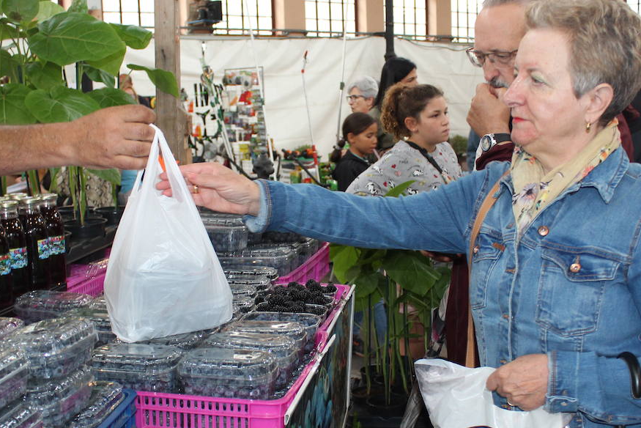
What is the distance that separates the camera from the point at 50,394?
1.18m

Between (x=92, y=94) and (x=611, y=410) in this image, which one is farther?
(x=92, y=94)

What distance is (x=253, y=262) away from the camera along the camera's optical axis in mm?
2319

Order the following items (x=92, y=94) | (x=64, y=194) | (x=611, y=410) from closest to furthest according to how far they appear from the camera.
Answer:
1. (x=611, y=410)
2. (x=92, y=94)
3. (x=64, y=194)

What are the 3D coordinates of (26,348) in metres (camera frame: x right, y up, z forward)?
(-0.49, -0.22, 1.22)

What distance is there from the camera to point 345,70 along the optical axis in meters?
7.93

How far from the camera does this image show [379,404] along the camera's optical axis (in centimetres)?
269

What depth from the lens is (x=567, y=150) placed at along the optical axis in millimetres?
1368

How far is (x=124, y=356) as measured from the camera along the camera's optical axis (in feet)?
4.69

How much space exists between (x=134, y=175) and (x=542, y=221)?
11.0 feet

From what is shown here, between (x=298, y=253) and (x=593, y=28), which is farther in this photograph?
(x=298, y=253)

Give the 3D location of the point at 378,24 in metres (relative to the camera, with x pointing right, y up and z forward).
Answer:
(1.15, 3.75, 14.78)

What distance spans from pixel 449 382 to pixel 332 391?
2.87 feet

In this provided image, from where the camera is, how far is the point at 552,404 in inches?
49.6

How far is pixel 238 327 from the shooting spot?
166 centimetres

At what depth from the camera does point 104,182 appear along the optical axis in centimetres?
368

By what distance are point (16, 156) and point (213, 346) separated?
56cm

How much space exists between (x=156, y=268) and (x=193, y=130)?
529 cm

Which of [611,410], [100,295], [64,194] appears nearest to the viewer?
[611,410]

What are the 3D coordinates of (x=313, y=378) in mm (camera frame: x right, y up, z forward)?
(-18, -400, 1774)

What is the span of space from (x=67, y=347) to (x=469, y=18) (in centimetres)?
1675

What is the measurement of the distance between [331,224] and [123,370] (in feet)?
1.81
